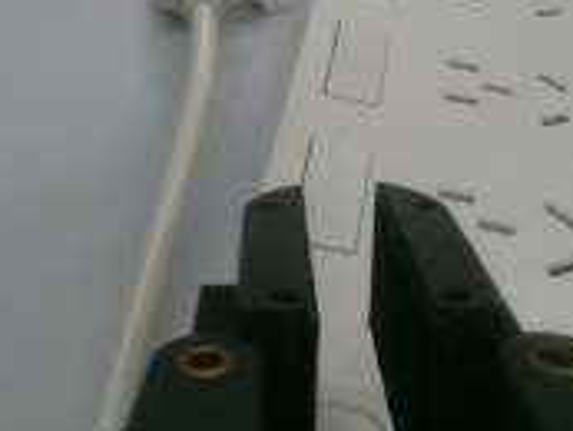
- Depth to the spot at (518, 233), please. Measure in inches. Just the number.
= 6
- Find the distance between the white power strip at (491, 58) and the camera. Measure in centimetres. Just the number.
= 19
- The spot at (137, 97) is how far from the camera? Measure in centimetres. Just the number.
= 20
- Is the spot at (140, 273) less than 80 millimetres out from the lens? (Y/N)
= N.
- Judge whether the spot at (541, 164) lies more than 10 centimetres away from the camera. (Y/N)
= Y.
